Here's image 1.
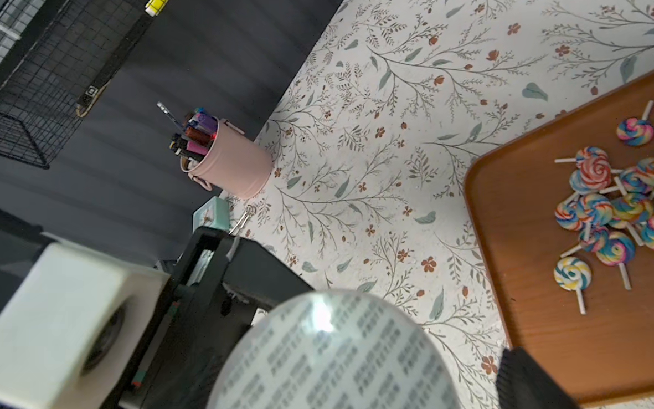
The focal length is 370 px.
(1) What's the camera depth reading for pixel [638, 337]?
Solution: 260 millimeters
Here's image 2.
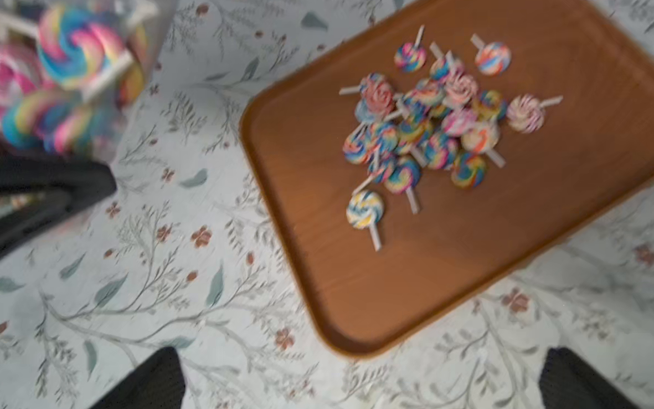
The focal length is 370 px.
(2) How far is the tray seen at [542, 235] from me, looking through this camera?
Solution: 245 millimeters
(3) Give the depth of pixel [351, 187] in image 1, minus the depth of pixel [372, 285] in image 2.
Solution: 246 millimeters
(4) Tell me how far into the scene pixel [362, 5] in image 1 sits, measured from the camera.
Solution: 661 millimeters
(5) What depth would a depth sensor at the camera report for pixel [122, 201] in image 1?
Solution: 717 millimeters
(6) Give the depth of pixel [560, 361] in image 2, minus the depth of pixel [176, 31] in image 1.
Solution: -557 millimeters
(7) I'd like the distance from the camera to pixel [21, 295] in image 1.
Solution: 90 millimeters
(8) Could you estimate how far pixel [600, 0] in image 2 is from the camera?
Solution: 276 millimeters
